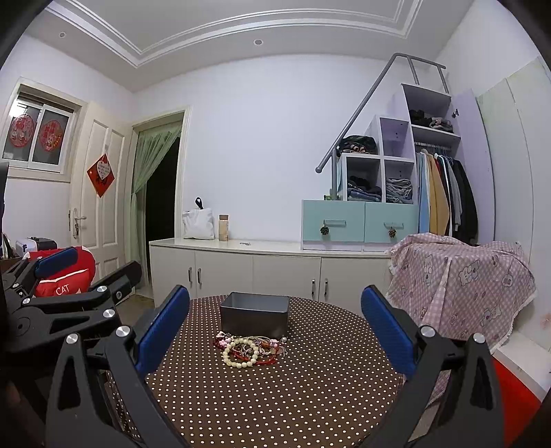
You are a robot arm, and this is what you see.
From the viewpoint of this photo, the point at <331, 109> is 1.53 m away.
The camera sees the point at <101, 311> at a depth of 0.08 m.
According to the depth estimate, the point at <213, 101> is 1.72 m from the camera.
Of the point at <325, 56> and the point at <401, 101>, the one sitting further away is the point at <325, 56>.
